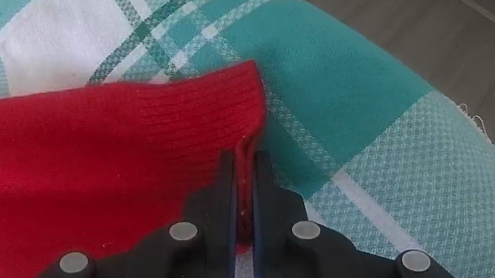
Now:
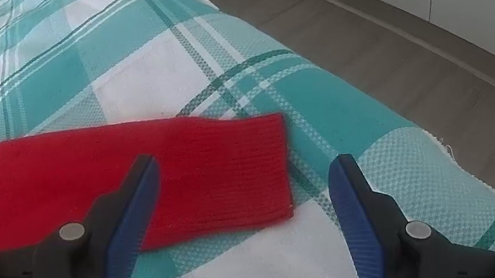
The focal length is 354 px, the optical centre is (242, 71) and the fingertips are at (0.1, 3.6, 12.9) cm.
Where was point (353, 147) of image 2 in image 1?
[372, 126]
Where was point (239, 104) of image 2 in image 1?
[173, 64]
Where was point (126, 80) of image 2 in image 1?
[32, 30]
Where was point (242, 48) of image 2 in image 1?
out of view
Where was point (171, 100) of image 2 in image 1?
[83, 57]
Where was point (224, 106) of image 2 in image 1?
[152, 67]
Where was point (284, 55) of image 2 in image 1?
out of view
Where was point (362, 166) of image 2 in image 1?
[382, 152]
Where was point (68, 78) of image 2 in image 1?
out of view
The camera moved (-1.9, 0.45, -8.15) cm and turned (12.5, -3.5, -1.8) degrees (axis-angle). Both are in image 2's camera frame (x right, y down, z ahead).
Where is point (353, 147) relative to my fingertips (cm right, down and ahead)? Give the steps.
Match in image 1: (372, 126)
Lens distortion: small
With the camera's turn undone = (372, 126) rotated by (-12.5, 3.5, 1.8) degrees = (403, 217)
Shift in y = 217 − 147 = 70 px
Pixels from centre = 217 − 71 = 146 px
Depth = (focal length × move down − pixels from centre × move ahead) / shift = (354 × 0.45 − 146 × (-8.15)) / 70 = (159.3 − (-1189.9)) / 70 = 1349.2 / 70 = 19.3 cm
Right of the camera ≈ 6.4 cm
Down from the camera ≈ 4.4 cm
Offset = (right, down, depth) − fingertips = (6.4, 4.4, 19.3) − (0.1, 3.6, 12.9) = (6.3, 0.8, 6.4) cm
Between the fingers? no
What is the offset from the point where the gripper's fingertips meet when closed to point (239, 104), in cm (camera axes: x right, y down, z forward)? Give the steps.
Match in image 1: (173, 64)
Lens distortion: small
With the camera's turn undone = (173, 64) rotated by (-12.5, 3.5, 1.8) degrees = (193, 140)
Shift in x = 193 − 239 = -46 px
Pixels from centre = 193 − 242 = -49 px
Depth = (focal length × move right − pixels from centre × move ahead) / shift = (354 × (-1.9) − (-49) × (-8.15)) / (-46) = (-672.6 − 399.35) / (-46) = -1071.95 / (-46) = 23.3 cm
Right of the camera = (x − centre x) × depth / focal length = (239 − 242) × 23.3 / 354 = -0.2 cm
Down from the camera = (y − centre y) × depth / focal length = (104 − 71) × 23.3 / 354 = 2.2 cm
Offset = (right, down, depth) − fingertips = (-0.2, 2.2, 23.3) − (0.1, 3.6, 12.9) = (-0.3, -1.4, 10.4) cm
Between the fingers? no
